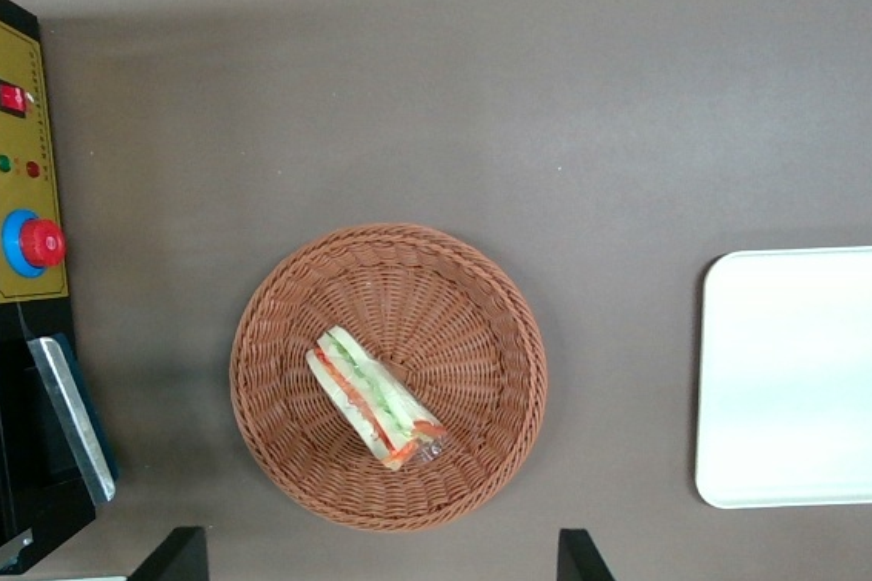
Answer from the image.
Before the grasp: does the sandwich fit within a 10 centimeters grip aperture? Yes
Guess the length of the sandwich. Use centimeters. Leave out the unit. 15.5
Confirm or deny: the basket is wider than 20 centimeters. Yes
What's the camera's distance to the sandwich? Use centimeters. Leave out the unit. 50.9
How far off is the basket from whoever took this picture? Use centimeters. Leave out the unit. 54.5
